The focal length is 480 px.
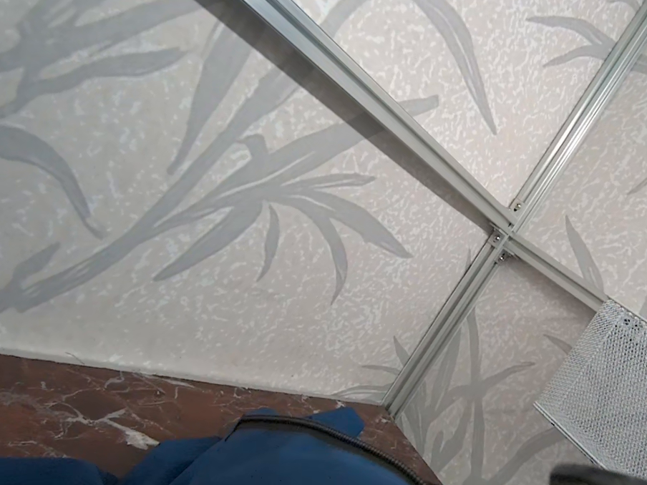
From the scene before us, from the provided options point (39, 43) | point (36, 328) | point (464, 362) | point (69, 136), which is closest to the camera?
point (39, 43)

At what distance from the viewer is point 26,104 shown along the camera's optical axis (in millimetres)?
495

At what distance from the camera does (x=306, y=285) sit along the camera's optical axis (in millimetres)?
706

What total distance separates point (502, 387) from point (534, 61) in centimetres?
49.2

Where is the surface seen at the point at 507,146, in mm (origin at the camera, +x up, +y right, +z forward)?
(149, 301, 764)

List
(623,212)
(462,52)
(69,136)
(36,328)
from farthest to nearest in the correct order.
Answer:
1. (623,212)
2. (462,52)
3. (36,328)
4. (69,136)

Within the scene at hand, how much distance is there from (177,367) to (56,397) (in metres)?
0.16

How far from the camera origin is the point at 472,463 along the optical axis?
75.3 cm

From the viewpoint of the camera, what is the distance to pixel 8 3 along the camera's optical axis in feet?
1.52

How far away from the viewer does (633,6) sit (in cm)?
75.3

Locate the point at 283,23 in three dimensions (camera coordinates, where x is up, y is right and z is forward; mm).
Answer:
(187, -27, 507)

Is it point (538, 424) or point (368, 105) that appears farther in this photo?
point (538, 424)

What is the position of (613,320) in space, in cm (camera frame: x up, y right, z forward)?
(-9.5, 38.8, 56.8)

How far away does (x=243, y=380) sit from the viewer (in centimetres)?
71.5

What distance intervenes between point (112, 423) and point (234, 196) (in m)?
0.25

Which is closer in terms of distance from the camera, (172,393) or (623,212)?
(172,393)

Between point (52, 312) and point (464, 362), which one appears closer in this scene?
point (52, 312)

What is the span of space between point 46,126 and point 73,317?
181 mm

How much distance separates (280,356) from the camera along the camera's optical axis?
735mm

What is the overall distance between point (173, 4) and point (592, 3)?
23.46 inches

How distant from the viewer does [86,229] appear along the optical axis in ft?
1.82

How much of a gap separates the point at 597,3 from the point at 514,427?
25.49 inches

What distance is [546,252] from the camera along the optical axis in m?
0.75
